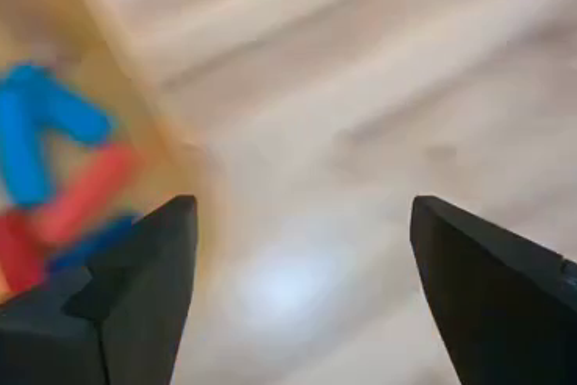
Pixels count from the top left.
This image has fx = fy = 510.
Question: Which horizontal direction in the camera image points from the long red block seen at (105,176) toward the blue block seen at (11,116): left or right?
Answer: Left.

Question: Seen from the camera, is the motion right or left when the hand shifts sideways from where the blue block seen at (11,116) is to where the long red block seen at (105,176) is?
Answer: Right.

